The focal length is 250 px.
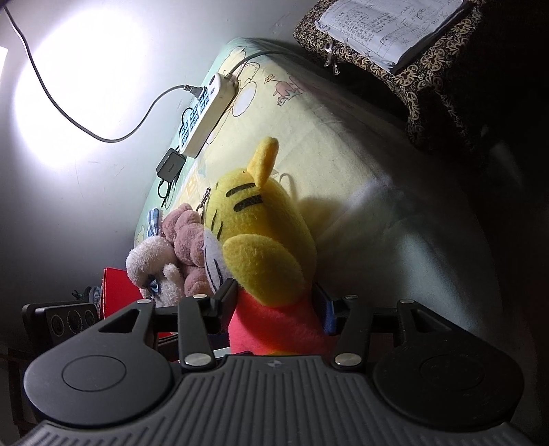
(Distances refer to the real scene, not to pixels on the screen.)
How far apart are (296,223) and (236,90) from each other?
1.170 feet

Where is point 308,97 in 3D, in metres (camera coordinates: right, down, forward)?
(0.037, -0.139, 0.260)

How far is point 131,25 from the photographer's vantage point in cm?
40.2

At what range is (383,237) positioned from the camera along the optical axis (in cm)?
15.6

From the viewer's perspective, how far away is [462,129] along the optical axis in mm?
308

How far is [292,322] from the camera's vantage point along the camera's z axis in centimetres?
11.1

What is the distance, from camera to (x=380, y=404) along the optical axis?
0.04 meters

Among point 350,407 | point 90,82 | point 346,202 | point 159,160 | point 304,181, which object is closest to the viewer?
point 350,407

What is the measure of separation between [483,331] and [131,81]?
77.4 cm

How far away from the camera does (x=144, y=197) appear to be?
80.5cm

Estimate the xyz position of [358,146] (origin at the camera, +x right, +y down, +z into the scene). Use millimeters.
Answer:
(67, -62, 196)

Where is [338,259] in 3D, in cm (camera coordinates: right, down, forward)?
(4.5, 2.7, 18.0)

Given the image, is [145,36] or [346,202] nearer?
[346,202]

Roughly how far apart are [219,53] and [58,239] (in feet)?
3.05

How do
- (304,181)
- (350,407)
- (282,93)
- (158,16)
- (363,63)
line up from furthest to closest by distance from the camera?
(158,16), (363,63), (282,93), (304,181), (350,407)

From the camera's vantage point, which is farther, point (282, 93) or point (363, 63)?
point (363, 63)

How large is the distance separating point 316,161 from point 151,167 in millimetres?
683

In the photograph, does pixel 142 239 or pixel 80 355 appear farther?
pixel 142 239

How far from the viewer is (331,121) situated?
0.736 feet

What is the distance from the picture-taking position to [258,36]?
54.0cm

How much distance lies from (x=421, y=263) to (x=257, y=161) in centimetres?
11.1

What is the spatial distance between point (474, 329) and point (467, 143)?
0.37m

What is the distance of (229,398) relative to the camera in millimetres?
44
